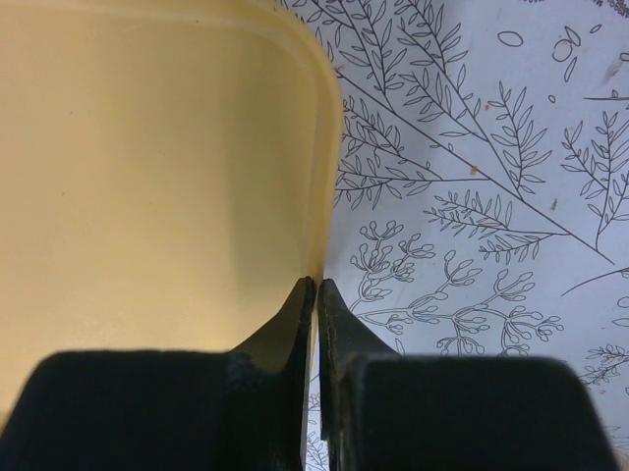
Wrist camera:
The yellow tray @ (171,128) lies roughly 7.8 cm from the fingertips.
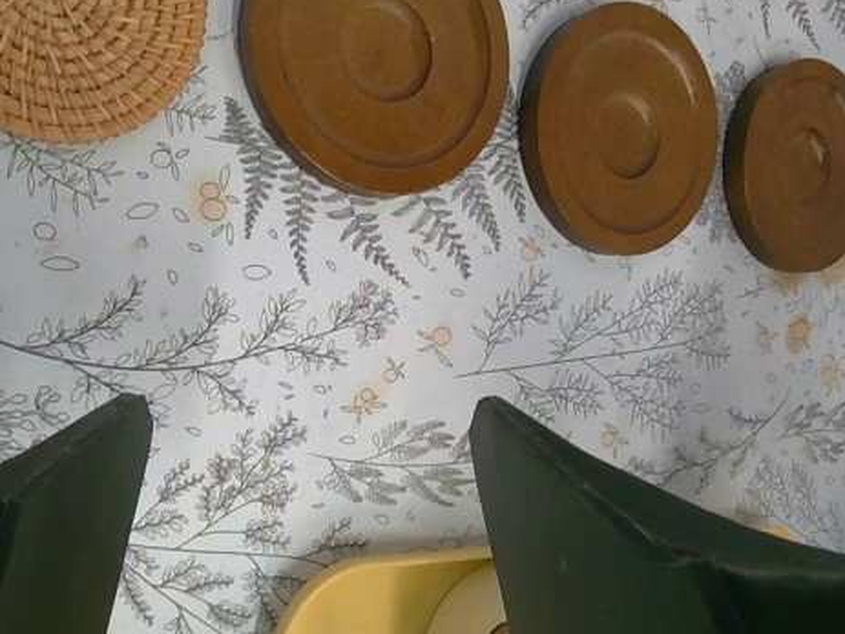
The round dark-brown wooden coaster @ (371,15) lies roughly 17.3 cm from the fingertips.
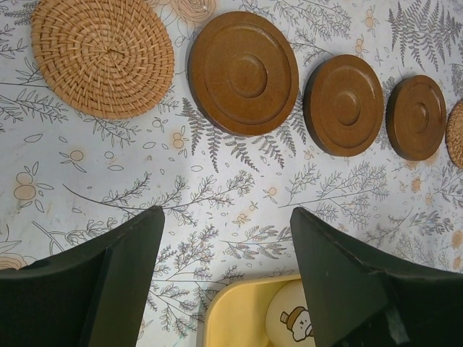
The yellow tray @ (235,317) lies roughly 17.2 cm from the fingertips.
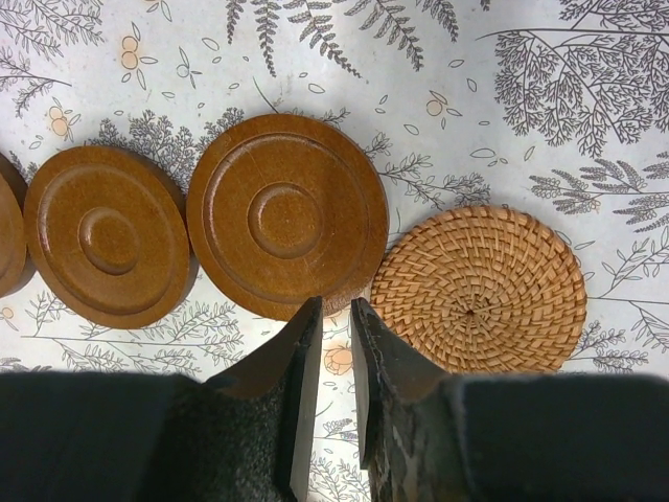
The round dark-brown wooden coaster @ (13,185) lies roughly 22.4 cm from the fingertips.
